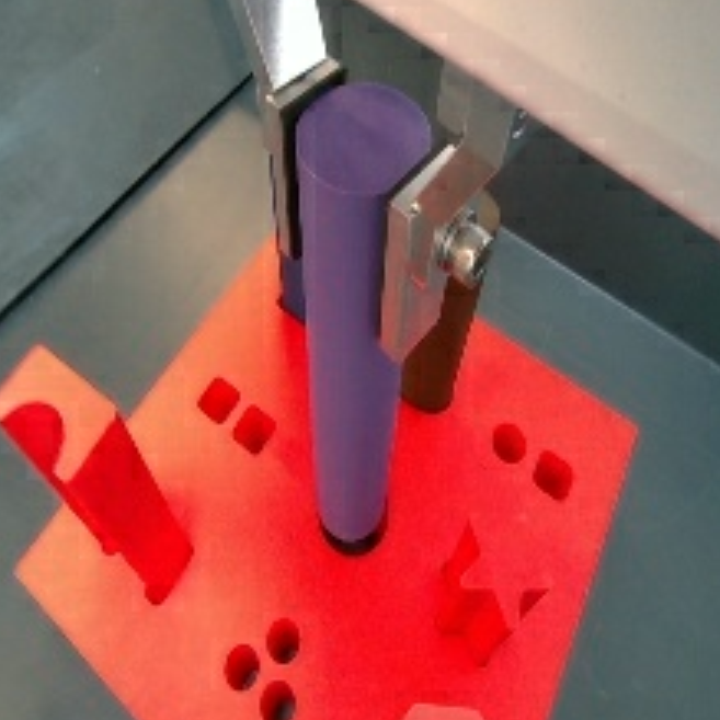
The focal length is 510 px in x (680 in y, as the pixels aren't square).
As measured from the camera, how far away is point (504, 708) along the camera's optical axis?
8.72 inches

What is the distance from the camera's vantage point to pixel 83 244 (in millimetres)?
386

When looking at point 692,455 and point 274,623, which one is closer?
point 274,623

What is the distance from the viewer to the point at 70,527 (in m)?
0.244

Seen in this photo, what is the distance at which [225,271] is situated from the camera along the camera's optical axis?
38.0 cm

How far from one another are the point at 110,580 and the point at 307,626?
0.095m

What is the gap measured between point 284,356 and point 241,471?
0.187 ft

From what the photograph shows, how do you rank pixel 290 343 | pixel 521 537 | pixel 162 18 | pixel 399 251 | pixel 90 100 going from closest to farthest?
pixel 399 251
pixel 521 537
pixel 290 343
pixel 90 100
pixel 162 18

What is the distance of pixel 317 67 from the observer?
134mm

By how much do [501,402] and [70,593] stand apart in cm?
23.0

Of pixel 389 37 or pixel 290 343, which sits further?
pixel 389 37

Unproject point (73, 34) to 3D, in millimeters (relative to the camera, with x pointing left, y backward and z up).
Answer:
(221, -386, 189)

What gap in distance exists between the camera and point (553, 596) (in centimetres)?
24.3

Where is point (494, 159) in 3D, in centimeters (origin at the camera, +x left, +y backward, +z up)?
(-2.7, -10.7, 3.1)

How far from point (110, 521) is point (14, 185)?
0.919 ft

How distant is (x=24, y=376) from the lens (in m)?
0.165

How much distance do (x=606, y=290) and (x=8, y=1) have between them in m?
0.465

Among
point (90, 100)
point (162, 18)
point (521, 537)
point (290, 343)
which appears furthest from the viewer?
point (162, 18)

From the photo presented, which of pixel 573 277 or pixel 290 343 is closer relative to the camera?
pixel 290 343

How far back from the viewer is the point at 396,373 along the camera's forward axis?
17.1cm

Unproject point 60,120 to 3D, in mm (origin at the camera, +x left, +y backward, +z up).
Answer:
(228, -378, 137)

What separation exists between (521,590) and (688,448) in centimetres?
20.9

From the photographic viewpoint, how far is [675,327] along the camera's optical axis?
37.0 centimetres
